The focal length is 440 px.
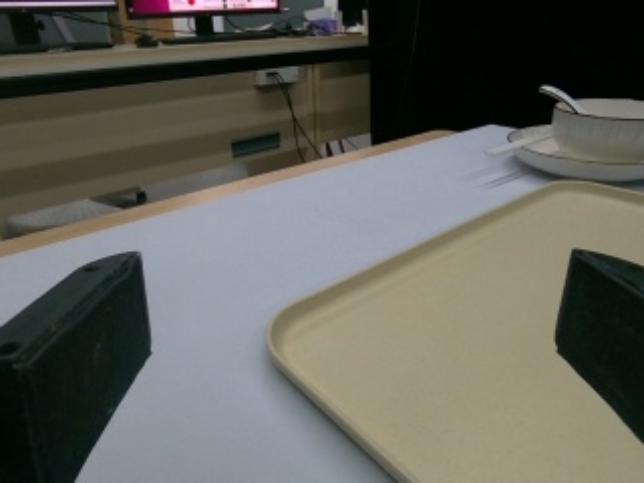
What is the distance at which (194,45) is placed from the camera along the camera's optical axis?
1322mm

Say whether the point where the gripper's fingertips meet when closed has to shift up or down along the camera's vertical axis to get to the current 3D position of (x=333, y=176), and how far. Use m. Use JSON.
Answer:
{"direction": "up", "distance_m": 0.085}

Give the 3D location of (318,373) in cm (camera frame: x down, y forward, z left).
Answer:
(6.8, 22.6, 0.2)

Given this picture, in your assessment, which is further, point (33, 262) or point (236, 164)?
point (236, 164)

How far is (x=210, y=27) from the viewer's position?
152.3 centimetres

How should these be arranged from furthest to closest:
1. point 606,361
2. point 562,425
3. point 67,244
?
point 67,244
point 562,425
point 606,361

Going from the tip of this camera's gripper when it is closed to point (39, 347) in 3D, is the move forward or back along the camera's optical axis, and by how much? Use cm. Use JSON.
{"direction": "back", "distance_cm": 5.4}

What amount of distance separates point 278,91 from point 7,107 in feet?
2.674

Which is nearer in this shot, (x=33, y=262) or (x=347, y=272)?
(x=347, y=272)

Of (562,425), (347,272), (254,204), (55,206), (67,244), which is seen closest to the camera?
(562,425)

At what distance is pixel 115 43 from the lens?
1.516 metres

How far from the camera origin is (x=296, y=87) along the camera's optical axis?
1.558 meters

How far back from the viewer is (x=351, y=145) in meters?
1.792

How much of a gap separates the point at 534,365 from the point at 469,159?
381 millimetres

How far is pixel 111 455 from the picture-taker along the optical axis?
18.4cm

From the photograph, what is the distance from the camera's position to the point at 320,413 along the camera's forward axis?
0.203 meters

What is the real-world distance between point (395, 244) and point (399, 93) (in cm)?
112.8

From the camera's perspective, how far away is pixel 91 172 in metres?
1.267

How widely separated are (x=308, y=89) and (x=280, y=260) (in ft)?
4.508

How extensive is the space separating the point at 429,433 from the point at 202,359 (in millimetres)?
124

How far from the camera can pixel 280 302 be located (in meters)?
0.286

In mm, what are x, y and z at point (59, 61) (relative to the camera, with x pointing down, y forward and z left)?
(-461, 1084, 673)

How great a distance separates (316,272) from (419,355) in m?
0.107

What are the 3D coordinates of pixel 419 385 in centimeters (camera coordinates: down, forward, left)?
(7.1, 21.7, -4.8)

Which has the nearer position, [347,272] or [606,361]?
[606,361]

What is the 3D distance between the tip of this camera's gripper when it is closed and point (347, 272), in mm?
204

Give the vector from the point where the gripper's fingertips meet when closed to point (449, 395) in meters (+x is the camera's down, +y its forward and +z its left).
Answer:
(0.066, 0.097, -0.056)
